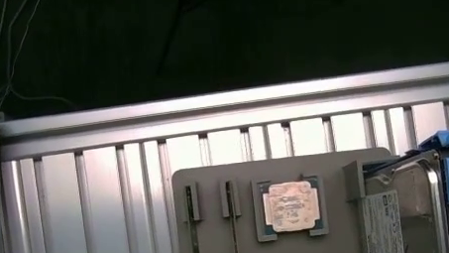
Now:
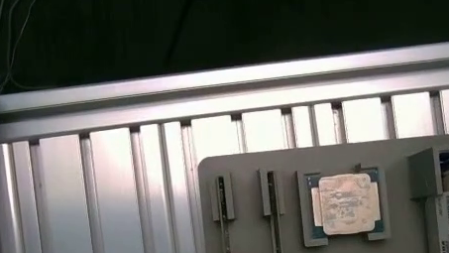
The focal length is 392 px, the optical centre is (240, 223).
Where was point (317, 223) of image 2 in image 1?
[268, 222]
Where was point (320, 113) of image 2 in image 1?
[272, 131]
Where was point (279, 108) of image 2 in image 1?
[238, 128]
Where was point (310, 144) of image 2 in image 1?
[264, 157]
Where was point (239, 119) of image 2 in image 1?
[205, 137]
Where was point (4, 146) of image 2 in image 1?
[13, 162]
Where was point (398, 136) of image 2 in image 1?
[337, 149]
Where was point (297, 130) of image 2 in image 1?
[253, 146]
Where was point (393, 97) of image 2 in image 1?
[332, 117]
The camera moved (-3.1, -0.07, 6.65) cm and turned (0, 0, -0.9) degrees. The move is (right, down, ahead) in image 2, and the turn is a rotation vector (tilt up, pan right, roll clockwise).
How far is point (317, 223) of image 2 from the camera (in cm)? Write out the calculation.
Same point in image 1: (268, 222)
Lens distortion: small
Without the rotation = (268, 222) rotated by (0, 0, 0.9) degrees = (268, 222)
Disparity in x = 268 − 317 = -49 px
Pixels from centre = 268 − 240 = 28 px
Depth = (focal length × move right − pixels from centre × move ahead) / disparity = (392 × (-3.1) − 28 × 6.65) / (-49) = (-1215.2 − 186.2) / (-49) = -1401.4 / (-49) = 28.6 cm
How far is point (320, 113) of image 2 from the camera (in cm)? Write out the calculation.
Same point in image 1: (272, 131)
Lens distortion: small
Without the rotation = (272, 131) rotated by (0, 0, 0.9) degrees = (273, 132)
Disparity in x = 273 − 320 = -47 px
Pixels from centre = 273 − 240 = 33 px
Depth = (focal length × move right − pixels from centre × move ahead) / disparity = (392 × (-3.1) − 33 × 6.65) / (-47) = (-1215.2 − 219.45) / (-47) = -1434.65 / (-47) = 30.5 cm
